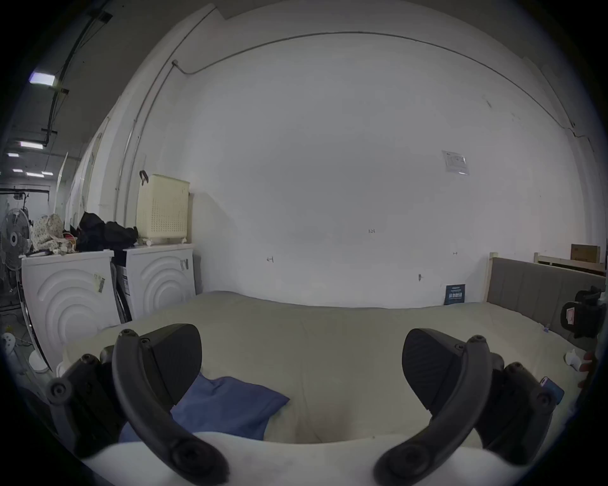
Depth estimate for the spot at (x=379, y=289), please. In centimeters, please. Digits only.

104.4

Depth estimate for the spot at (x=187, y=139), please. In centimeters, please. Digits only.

134.0

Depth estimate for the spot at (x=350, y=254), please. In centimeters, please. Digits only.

108.0

